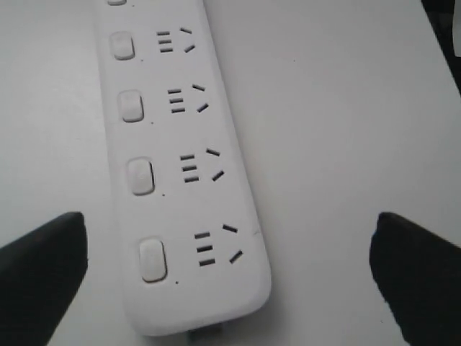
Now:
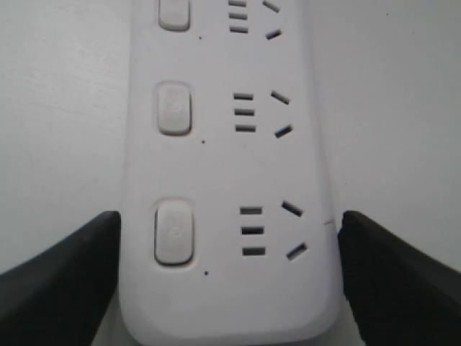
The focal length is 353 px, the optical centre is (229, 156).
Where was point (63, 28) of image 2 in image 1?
[60, 126]
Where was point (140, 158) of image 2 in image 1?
[118, 214]
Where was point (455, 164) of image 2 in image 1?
[361, 172]
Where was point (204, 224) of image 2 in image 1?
[165, 250]
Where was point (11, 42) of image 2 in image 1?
[27, 144]
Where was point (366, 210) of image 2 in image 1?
[293, 218]
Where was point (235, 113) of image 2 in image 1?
[183, 170]
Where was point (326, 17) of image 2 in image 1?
[250, 77]
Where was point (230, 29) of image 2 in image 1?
[171, 112]
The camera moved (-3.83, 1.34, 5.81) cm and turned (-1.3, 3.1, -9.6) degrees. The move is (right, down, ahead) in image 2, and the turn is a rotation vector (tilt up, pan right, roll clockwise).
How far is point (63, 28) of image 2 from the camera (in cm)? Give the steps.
In image 1: (60, 126)
Lens distortion: small
With the camera's turn undone = (60, 126) rotated by (1.3, -3.1, 9.6) degrees = (44, 87)
Shift in y = 87 - 28 = 59 px
Pixels from centre = 87 - 156 = -69 px
Depth = (focal length · move down - pixels from centre · move ahead) / shift = (353 · 1.34 - (-69) · 5.81) / 59 = (473.02 - (-400.89)) / 59 = 873.91 / 59 = 14.8 cm
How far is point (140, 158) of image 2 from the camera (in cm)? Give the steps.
In image 1: (118, 214)
Lens distortion: small
With the camera's turn undone = (118, 214) rotated by (1.3, -3.1, 9.6) degrees = (89, 186)
Shift in x = 89 - 140 = -51 px
Pixels from centre = 89 - 229 = -140 px
Depth = (focal length · move right - pixels from centre · move ahead) / shift = (353 · (-3.83) - (-140) · 5.81) / (-51) = (-1351.99 - (-813.4)) / (-51) = -538.59 / (-51) = 10.6 cm
